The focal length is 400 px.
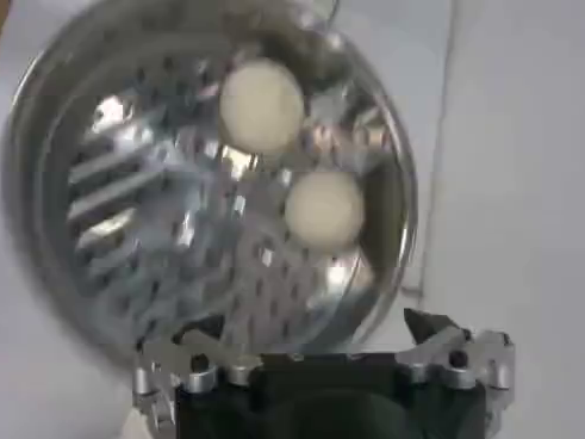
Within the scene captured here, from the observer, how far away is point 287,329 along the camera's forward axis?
35.3 centimetres

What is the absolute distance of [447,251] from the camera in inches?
22.69

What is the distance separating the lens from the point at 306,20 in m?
0.329

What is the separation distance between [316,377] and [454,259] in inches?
19.25

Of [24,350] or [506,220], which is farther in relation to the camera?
[506,220]

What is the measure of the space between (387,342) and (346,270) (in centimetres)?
21.8

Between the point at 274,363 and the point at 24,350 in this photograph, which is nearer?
the point at 274,363

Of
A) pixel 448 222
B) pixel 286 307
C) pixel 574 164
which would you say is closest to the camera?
pixel 286 307

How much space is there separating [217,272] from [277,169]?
10.9 cm

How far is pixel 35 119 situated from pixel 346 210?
9.23 inches

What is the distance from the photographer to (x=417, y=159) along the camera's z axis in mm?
619

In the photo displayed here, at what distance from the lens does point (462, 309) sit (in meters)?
0.520

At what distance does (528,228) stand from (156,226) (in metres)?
0.425

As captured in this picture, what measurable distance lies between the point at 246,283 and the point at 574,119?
1.417 ft

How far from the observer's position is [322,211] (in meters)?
0.343

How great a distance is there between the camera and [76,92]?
0.973ft

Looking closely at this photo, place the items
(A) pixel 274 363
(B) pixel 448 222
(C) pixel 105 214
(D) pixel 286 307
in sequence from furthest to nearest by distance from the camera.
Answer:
(B) pixel 448 222 → (D) pixel 286 307 → (C) pixel 105 214 → (A) pixel 274 363

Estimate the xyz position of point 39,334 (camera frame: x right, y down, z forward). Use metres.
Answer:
(-0.251, 0.114, 0.390)

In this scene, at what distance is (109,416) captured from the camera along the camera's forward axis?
402 mm

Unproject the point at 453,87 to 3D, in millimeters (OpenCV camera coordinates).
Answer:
(271, -221, 662)

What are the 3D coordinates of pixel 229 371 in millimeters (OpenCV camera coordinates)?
(-21, 49, 127)

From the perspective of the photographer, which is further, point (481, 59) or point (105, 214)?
point (481, 59)

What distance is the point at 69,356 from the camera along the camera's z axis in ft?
1.302
